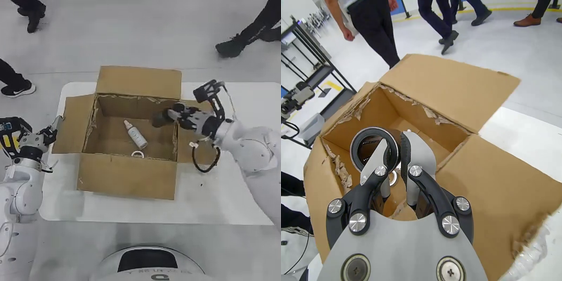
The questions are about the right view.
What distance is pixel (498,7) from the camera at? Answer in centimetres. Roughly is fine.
185 centimetres

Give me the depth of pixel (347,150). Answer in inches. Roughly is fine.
15 inches

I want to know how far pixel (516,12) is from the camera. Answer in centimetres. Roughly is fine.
166 centimetres

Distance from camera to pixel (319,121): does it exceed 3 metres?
Nope

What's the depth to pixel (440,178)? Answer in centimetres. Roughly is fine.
19 centimetres

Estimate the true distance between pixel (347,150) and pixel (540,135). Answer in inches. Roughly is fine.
21 inches

